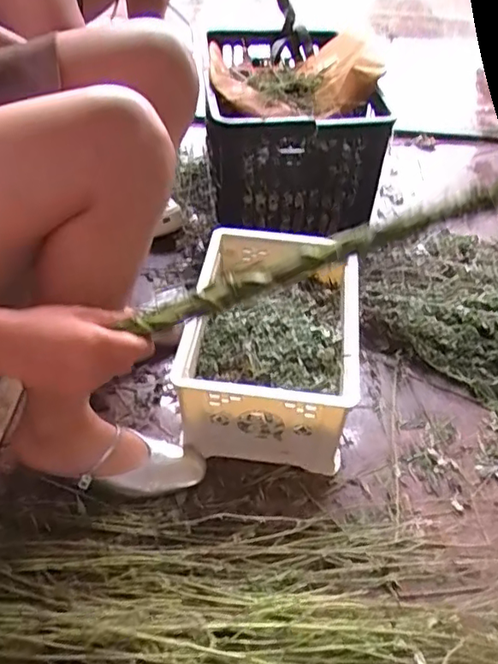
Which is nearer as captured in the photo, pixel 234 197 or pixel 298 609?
pixel 298 609

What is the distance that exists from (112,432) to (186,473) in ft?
0.398

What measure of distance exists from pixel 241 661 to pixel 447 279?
29.33 inches

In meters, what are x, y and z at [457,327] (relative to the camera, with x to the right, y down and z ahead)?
(0.351, -0.008, 0.964)

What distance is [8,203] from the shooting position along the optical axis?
0.537 m

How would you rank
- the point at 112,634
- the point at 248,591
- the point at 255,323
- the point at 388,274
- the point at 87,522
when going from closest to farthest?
the point at 112,634
the point at 248,591
the point at 87,522
the point at 255,323
the point at 388,274

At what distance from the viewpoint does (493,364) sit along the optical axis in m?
0.950

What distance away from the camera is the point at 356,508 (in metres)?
0.778

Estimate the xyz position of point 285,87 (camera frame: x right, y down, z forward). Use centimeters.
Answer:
(7.1, -47.6, 111.6)

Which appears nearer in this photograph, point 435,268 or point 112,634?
point 112,634

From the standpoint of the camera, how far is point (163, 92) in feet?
2.474

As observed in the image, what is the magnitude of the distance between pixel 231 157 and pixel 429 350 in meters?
0.524

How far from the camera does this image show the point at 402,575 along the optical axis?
66.8 centimetres

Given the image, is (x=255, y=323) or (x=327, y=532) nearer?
(x=327, y=532)

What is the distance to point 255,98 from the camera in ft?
3.587

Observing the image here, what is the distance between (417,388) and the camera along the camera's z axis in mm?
940

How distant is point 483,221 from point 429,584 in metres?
0.823

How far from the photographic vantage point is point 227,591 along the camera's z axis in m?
0.647

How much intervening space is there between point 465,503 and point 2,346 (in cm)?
62.6

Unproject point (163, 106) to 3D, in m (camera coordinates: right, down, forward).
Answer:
(-0.116, -0.306, 0.779)

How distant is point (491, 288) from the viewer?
1042 millimetres

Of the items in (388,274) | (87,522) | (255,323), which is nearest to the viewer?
(87,522)

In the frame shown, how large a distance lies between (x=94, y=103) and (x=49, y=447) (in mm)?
466
